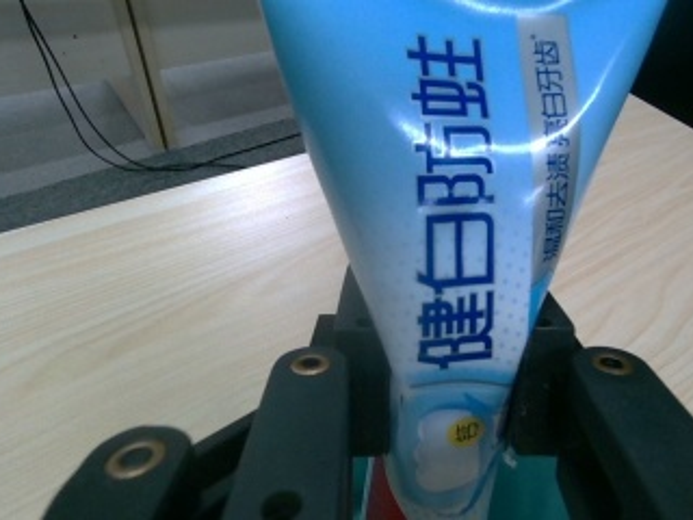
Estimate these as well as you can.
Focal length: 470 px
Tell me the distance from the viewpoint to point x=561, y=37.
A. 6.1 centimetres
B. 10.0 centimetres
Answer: A
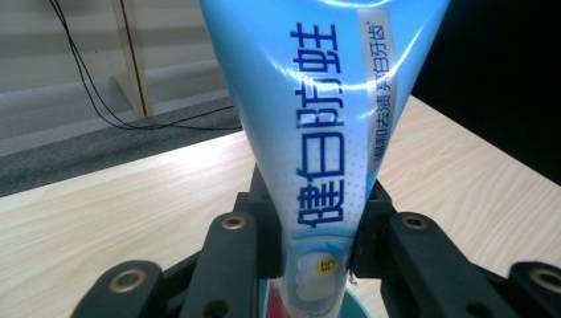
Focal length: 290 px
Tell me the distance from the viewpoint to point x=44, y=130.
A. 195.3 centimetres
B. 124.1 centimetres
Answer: B
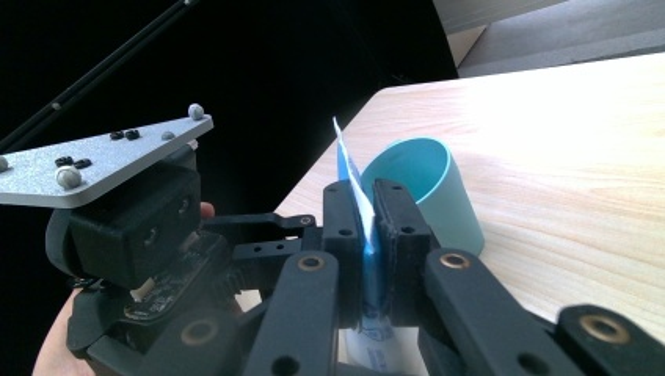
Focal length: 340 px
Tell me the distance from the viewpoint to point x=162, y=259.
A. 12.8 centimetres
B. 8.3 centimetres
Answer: A
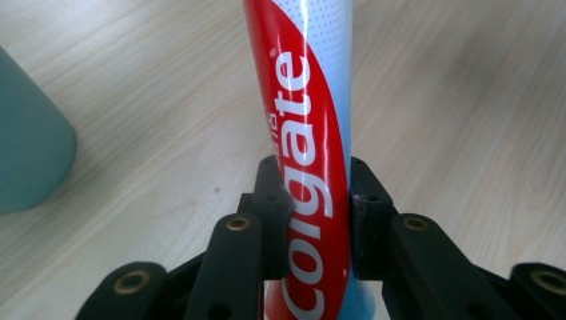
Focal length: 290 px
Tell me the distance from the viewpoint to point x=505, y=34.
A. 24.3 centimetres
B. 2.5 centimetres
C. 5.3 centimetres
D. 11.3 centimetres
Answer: A
